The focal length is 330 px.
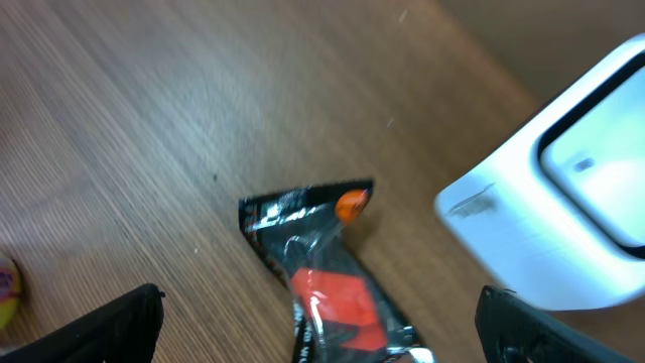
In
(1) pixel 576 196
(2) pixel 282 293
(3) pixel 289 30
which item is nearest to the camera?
(1) pixel 576 196

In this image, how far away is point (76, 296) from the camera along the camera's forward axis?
18.0 cm

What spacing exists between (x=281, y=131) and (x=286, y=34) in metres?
0.080

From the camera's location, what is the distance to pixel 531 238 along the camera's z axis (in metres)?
0.159

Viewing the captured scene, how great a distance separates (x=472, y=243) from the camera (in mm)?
198

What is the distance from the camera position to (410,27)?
25.6 centimetres

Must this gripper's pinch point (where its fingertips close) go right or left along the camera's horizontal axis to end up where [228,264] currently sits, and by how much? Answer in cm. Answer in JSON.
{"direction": "left", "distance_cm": 5.3}

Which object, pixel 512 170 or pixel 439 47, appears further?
pixel 439 47

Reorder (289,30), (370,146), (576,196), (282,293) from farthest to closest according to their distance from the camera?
(289,30), (370,146), (282,293), (576,196)

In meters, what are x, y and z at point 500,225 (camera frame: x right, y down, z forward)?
(0.094, 0.023, 0.170)

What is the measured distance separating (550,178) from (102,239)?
242mm

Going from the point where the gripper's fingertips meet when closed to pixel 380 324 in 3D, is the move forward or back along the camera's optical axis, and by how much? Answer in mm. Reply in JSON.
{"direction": "forward", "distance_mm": 80}

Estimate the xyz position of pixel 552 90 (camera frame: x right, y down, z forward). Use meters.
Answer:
(0.172, -0.066, 0.238)

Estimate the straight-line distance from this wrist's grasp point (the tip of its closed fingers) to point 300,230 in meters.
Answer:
0.078

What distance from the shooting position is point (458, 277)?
7.92 inches

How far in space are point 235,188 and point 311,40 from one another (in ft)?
0.410

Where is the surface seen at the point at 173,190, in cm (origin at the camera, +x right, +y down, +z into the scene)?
(-9.0, 0.6, 20.2)

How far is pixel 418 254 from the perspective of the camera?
203mm

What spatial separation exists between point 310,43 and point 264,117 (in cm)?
7.0

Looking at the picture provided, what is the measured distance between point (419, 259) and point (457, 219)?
0.034 m

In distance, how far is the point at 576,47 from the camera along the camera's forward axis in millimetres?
213

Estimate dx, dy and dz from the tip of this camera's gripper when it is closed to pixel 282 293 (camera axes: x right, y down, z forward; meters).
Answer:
(-0.021, 0.031, 0.095)

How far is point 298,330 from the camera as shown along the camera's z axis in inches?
7.01

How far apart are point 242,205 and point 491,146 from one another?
175mm

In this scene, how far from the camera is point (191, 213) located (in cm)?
19.9

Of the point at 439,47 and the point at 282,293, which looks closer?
the point at 282,293

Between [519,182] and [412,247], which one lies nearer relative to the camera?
[519,182]
